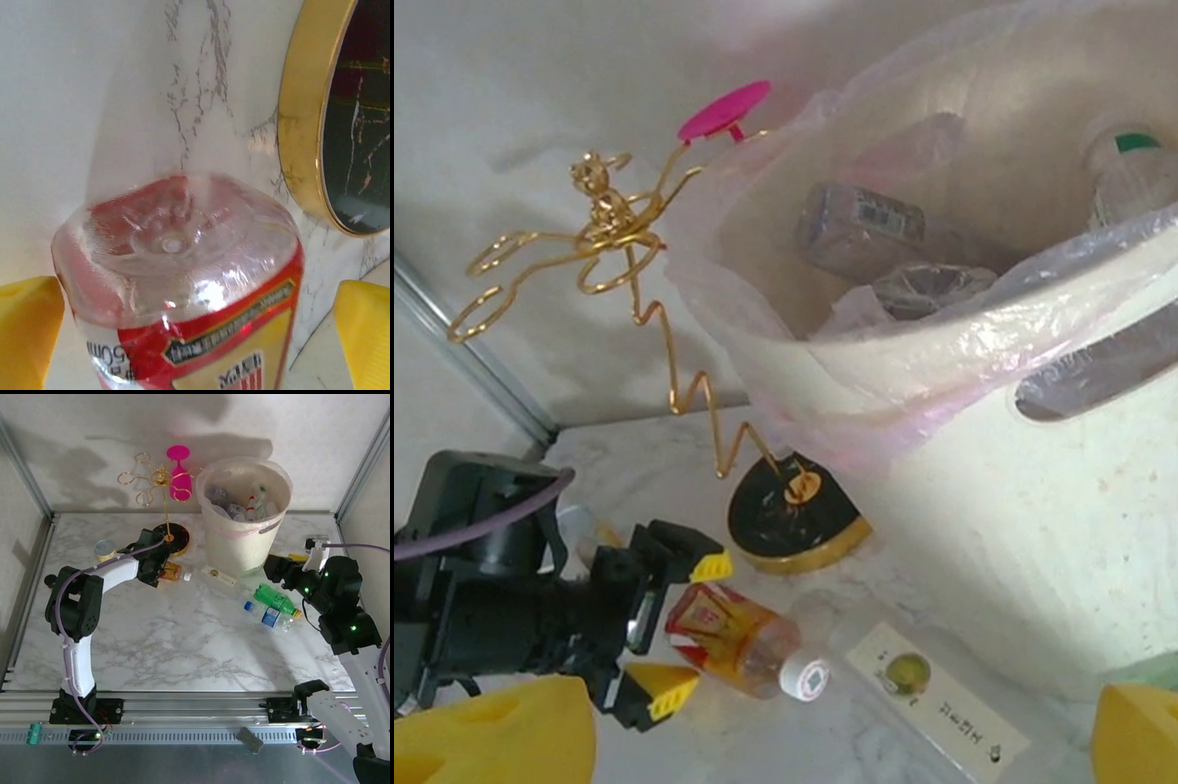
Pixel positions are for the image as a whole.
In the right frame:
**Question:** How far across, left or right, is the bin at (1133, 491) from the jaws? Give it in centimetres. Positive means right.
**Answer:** 11.3

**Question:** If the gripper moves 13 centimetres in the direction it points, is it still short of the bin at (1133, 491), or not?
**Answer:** yes

